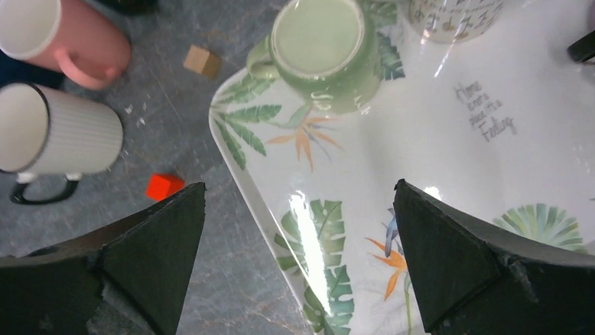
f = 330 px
**Question:** In gripper-forward terms, how far away is the leaf-print tray at (487, 124) from the tips in centimetres? Round it. Spell it out.
**Answer:** twelve centimetres

**Question:** Which side of the fingers is the handle at (26, 177) on, and how far over in centimetres? Round it. Spell it out.
**Answer:** left twenty-seven centimetres

**Question:** After a 13 centimetres push forward along its pointing axis, is the end effector still shy of the handle at (26, 177)?
**Answer:** no

**Question:** Please report the distance between the lens and the green mug at (317, 51). Give it in centimetres. Round it. Spell it out.
**Answer:** twenty-five centimetres

**Question:** am I lined up on the green mug at (317, 51) to within 1 centimetre
**Answer:** no

**Question:** What lateral offset do the fingertips have to make up to be aligned with the leaf-print tray at (487, 124) in centimetres? Round it. Spell it out.
**Answer:** right seventeen centimetres

